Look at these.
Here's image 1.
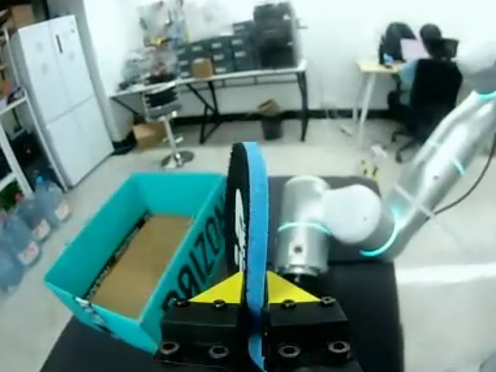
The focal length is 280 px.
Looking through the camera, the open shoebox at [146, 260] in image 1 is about 65.1 cm away.
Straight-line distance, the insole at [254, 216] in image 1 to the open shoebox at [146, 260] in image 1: 63.5 cm.
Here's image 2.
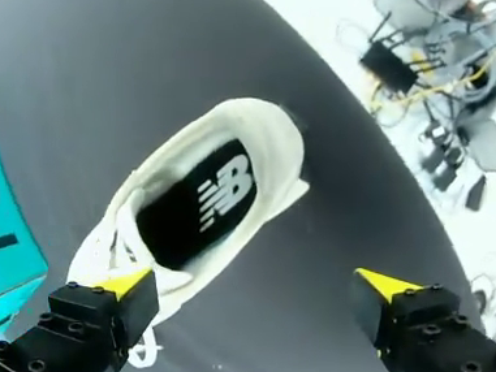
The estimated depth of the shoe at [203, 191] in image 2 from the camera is 20.1 cm.
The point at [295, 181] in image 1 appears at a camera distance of 53.1 cm.
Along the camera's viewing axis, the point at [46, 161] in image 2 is 26.1 cm out.
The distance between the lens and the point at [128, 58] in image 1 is 308.6 cm.
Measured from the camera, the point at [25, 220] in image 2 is 27.5 cm away.
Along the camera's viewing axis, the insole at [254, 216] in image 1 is 10.1 cm out.
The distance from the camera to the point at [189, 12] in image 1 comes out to 240.8 cm.
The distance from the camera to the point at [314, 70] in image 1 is 278.1 cm.
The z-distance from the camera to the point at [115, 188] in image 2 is 25.0 cm.
